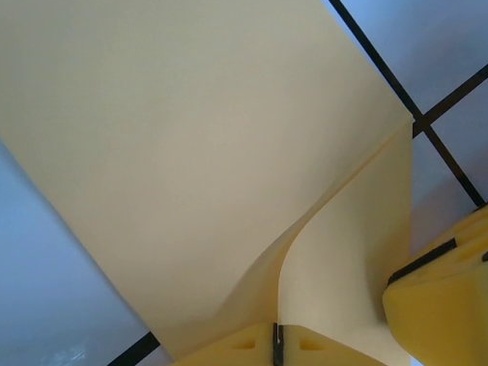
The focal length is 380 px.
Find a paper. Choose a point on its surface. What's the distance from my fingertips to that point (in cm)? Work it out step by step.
Where the fingertips would meet: pixel (278, 345), depth ≈ 9.4 cm
Paper: pixel (183, 111), depth ≈ 10.2 cm
Forward = object depth - fingertip depth = 10.2 - 9.4 = 0.8 cm
Right of the fingertips ≈ -2.5 cm
Down from the fingertips ≈ -5.9 cm
Total distance = sqrt(forward^2 + right^2 + down^2) = sqrt(0.8^2 + (-2.5)^2 + (-5.9)^2) = 6.5 cm
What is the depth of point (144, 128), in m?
0.098
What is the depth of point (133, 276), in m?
0.090
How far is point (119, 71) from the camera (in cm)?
9.8
